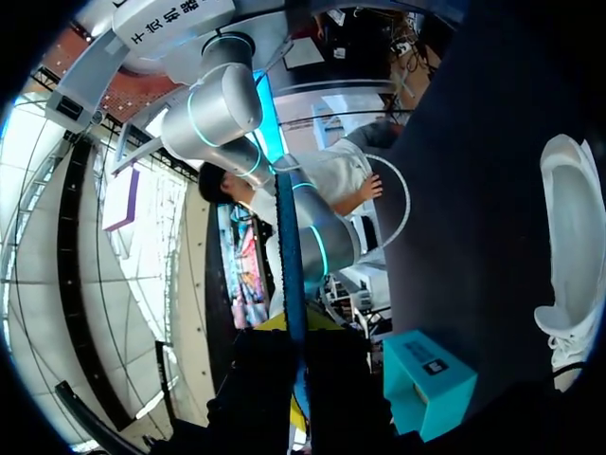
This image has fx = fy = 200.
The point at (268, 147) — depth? Roughly 5 feet from the viewpoint.
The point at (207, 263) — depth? Roughly 19 feet from the viewpoint.
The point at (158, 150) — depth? Roughly 11 feet from the viewpoint.
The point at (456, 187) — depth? Roughly 1 foot from the viewpoint.
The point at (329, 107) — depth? Roughly 7 feet from the viewpoint.
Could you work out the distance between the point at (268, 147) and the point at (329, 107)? Roughly 4 feet.
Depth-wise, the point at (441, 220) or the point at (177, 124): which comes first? Pretty sure it's the point at (177, 124).
